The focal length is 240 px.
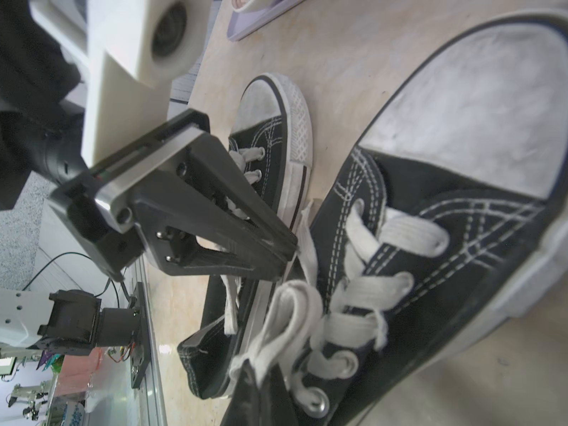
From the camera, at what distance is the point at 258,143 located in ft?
0.617

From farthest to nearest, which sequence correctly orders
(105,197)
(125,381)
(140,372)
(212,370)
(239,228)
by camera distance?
(125,381), (140,372), (212,370), (239,228), (105,197)

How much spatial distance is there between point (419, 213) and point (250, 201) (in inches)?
2.83

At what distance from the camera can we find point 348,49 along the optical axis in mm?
181

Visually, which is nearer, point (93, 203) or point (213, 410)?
point (93, 203)

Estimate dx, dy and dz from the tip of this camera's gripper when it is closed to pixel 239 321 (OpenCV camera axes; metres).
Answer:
(-0.021, 0.014, 0.063)

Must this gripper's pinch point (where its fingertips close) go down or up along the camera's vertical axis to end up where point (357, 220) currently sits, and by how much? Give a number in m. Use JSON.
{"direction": "up", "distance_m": 0.051}

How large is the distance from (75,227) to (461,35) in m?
0.156

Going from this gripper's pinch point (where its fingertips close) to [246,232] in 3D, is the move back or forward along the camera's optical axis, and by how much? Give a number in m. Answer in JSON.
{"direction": "forward", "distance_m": 0.022}

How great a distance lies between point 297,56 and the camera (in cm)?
22.9

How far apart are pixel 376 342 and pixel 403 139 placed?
0.068m

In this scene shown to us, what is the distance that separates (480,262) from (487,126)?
0.036 metres

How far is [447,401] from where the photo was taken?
0.317 feet

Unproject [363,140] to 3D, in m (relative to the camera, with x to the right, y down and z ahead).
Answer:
(0.035, -0.031, 0.114)

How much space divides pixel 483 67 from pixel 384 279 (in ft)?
0.217

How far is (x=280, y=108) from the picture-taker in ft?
0.591

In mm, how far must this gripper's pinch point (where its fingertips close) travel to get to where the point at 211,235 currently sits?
54

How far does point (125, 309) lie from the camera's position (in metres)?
0.397

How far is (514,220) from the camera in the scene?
0.221 ft

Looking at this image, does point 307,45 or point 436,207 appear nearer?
point 436,207

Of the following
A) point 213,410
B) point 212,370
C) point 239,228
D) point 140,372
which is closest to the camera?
point 239,228

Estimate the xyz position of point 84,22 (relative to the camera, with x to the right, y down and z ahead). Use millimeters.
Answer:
(-61, -54, 69)

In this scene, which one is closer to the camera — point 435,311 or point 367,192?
point 435,311

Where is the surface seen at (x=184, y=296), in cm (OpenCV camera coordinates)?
(-13.2, 10.4, 30.0)

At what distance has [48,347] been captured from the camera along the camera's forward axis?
1.000ft

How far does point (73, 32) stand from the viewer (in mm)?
71

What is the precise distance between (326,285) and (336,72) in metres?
0.151
